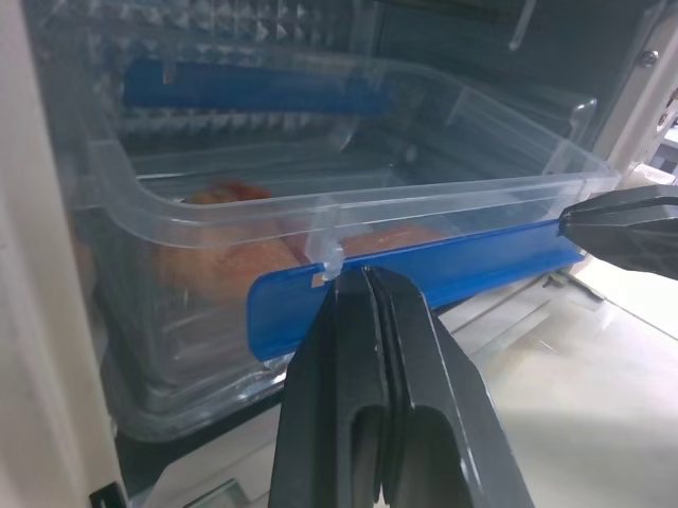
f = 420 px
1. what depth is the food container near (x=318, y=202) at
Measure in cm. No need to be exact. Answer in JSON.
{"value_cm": 10}
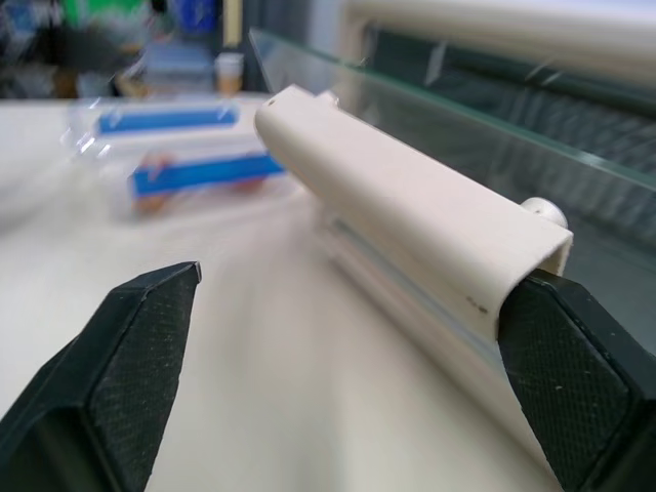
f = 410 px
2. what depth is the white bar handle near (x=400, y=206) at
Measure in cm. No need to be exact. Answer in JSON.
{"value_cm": 10}
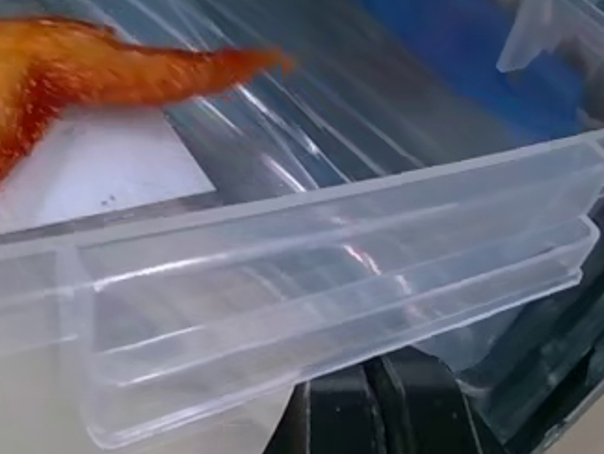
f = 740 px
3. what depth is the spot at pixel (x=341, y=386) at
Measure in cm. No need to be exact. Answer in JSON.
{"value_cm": 8}
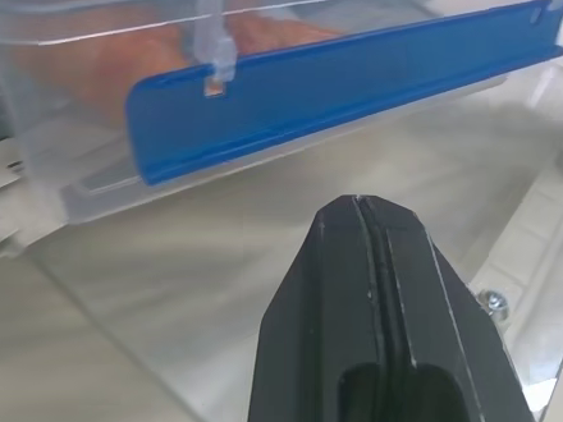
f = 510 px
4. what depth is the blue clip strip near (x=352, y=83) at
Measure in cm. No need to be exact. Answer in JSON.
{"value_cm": 14}
